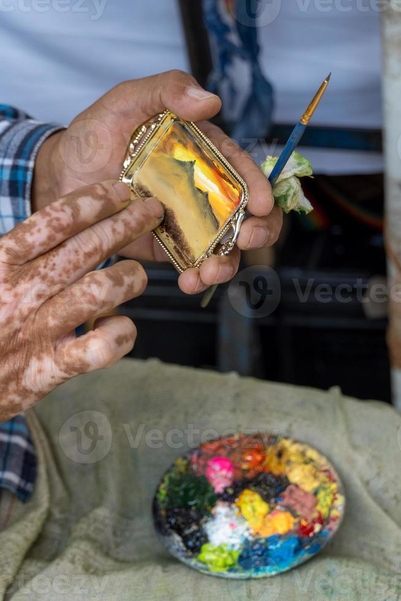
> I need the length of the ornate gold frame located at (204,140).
Approx. 0.105 meters
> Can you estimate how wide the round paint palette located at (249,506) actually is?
Approx. 0.134 meters
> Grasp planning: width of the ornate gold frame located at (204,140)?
Approx. 0.070 meters
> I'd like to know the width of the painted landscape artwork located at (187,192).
Approx. 0.065 meters
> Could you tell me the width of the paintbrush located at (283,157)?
Approx. 0.006 meters
